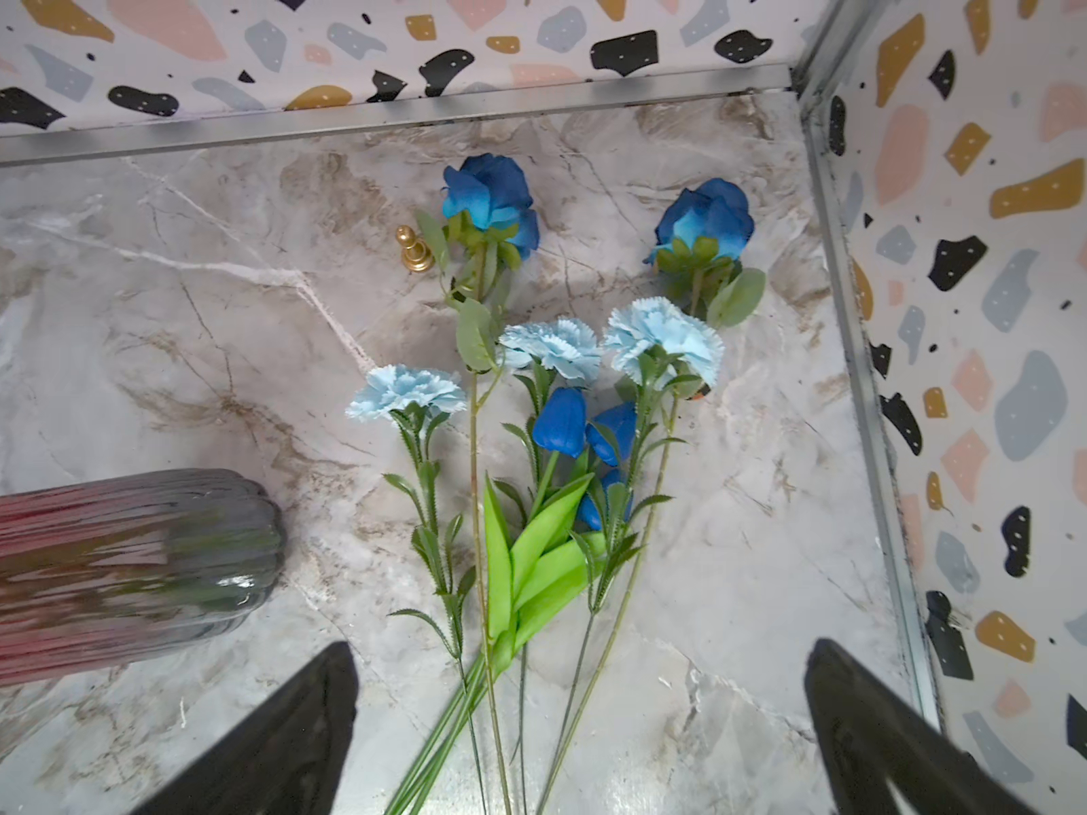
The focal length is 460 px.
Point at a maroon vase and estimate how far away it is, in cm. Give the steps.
Location: (102, 564)
Edge pixels: (92, 482), (121, 663)
Apparent size = sqrt((121 - 92)^2 + (663 - 482)^2) = 183 px
Real size ≈ 8.5 cm
Distance from the camera = focal length * real size / apparent size = 460 * 8.5 / 183 = 21.4 cm
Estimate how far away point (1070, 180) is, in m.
0.23
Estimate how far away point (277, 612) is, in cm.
31.5
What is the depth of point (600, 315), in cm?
35.0
